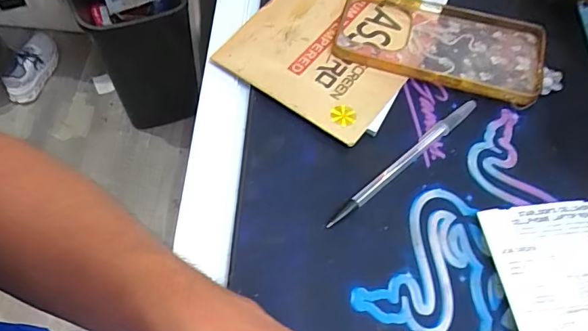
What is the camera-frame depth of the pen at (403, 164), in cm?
34.6
